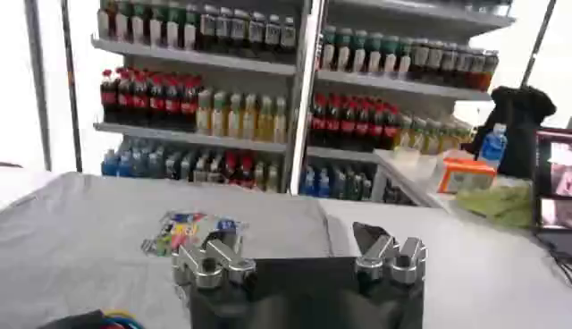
[request] Measure the straight-line distance from pixel (203, 29) to pixel (520, 204). Give it in m.
[reply] 1.31 metres.
[request] Which is at less depth: pixel (234, 223) or pixel (174, 131)?
[reply] Pixel (234, 223).
[request] At what distance from the camera does pixel (491, 115) appear? Give it in m.
[reply] 1.23 metres.
[request] Which is further off, pixel (520, 204) or pixel (203, 29)?
[reply] Pixel (203, 29).
